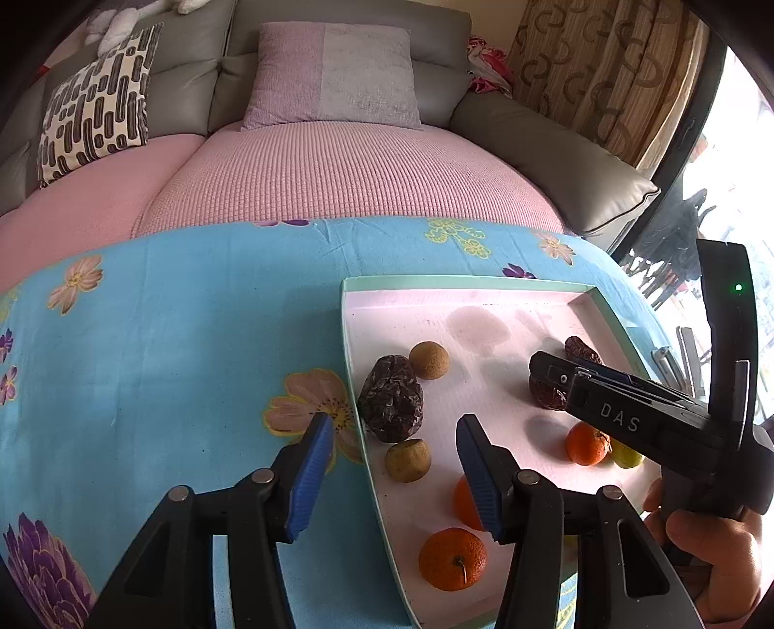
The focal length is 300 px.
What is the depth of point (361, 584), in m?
0.12
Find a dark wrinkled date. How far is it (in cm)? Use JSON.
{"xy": [391, 396], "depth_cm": 15.4}
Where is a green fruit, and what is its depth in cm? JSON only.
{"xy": [624, 457], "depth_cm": 17.1}
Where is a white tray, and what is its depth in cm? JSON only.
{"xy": [490, 324], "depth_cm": 24.5}
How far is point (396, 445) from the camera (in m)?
0.15
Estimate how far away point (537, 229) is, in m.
0.40
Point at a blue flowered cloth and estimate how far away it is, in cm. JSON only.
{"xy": [162, 361], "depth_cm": 16.4}
